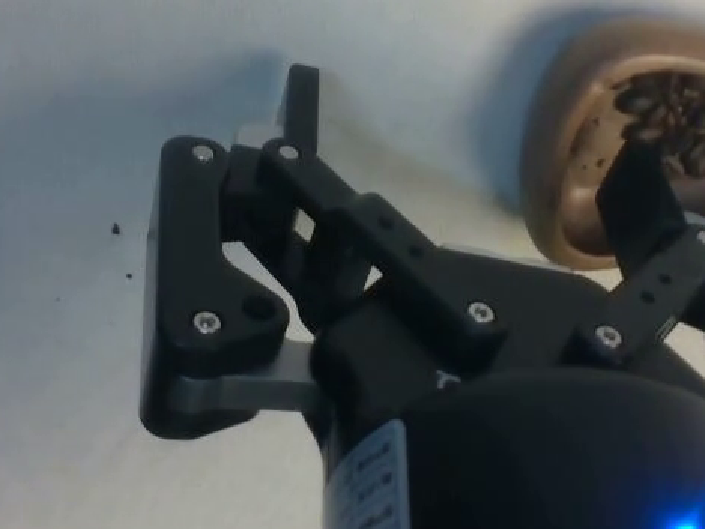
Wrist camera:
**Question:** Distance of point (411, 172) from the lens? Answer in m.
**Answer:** 0.275 m

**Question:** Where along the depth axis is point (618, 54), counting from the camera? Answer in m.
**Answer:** 0.230 m

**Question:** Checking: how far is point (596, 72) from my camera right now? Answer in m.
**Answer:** 0.232 m

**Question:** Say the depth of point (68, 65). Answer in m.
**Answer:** 0.242 m

